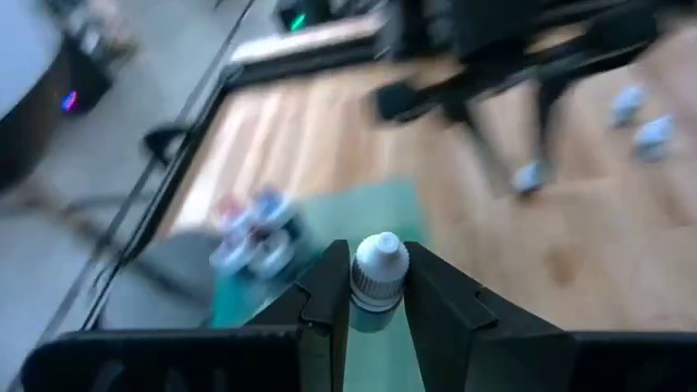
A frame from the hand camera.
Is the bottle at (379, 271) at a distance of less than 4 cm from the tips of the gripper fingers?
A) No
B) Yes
B)
